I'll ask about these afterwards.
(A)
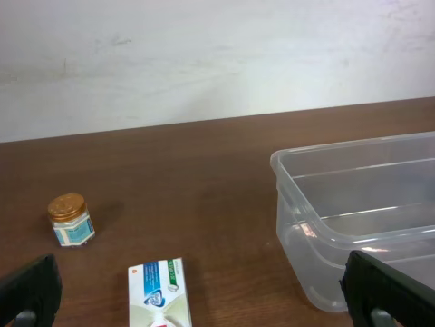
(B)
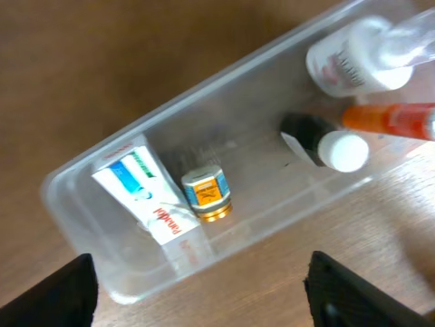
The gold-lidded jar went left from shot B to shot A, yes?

Yes

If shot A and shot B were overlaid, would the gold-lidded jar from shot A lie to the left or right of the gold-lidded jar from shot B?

Left

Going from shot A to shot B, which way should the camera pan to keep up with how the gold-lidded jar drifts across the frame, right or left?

Right

